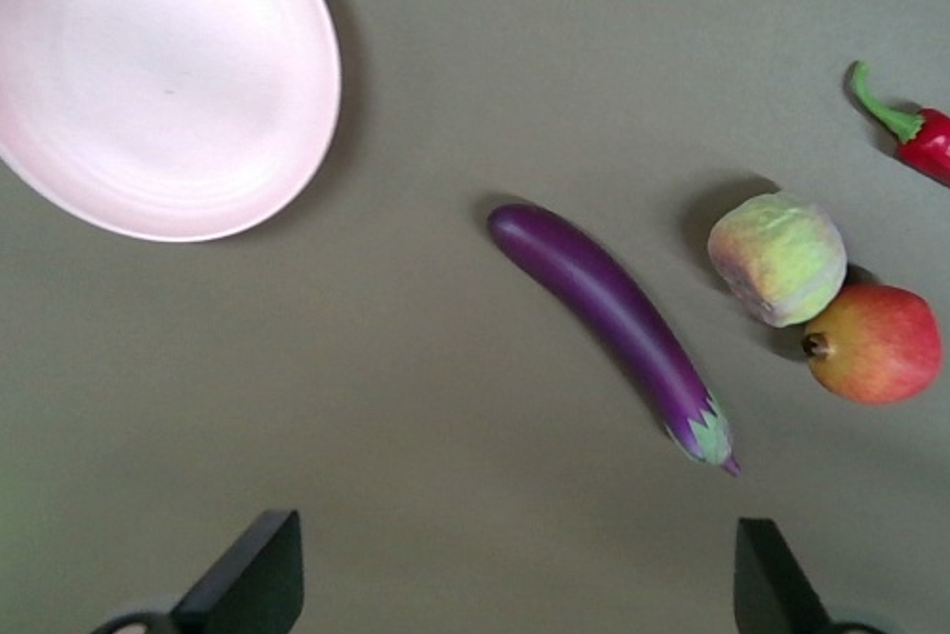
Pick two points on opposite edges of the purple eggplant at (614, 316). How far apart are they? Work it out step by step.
True size ≈ 20.9 cm
Edge pixels: (512, 203), (730, 445)
Apparent size = √((730 - 512)² + (445 - 203)²) = 326 px
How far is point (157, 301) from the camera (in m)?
0.454
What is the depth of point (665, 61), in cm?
41.8
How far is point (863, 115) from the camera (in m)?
0.433
